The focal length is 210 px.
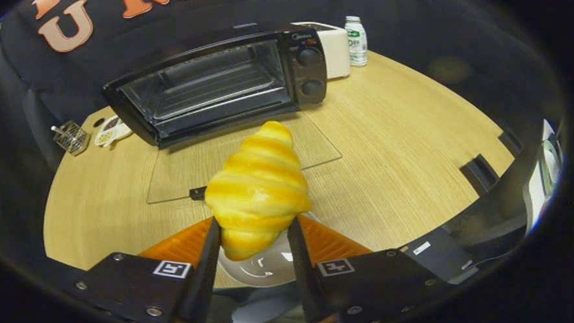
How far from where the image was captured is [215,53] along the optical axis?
9.85 inches

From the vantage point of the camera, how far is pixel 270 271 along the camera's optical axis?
0.199 m

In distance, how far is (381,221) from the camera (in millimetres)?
239

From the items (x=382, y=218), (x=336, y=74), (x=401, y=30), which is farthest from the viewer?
(x=401, y=30)

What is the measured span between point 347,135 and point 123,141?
500 mm

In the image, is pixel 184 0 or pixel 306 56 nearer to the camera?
pixel 306 56

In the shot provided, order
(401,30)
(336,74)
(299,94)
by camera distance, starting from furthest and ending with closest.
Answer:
1. (401,30)
2. (336,74)
3. (299,94)

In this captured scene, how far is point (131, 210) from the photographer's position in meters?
0.273

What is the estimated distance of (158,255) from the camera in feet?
0.267

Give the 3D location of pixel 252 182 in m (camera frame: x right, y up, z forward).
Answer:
(-0.020, -0.014, 0.125)

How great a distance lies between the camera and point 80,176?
0.337 m

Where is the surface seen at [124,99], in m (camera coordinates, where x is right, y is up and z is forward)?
(-0.262, 0.112, 0.259)

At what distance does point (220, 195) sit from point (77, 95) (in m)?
1.230

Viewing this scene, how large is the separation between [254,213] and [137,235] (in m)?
0.250

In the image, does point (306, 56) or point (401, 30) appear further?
point (401, 30)

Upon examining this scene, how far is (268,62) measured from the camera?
341 millimetres

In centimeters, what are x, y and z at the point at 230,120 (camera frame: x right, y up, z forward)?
(-9.8, 8.1, 35.7)

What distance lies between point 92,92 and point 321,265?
4.069ft

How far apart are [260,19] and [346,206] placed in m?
0.908

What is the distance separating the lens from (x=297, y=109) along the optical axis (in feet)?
1.151

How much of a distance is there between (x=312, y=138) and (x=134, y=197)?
1.067 ft

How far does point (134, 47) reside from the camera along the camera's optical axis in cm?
61.8

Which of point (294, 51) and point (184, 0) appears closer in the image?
point (294, 51)
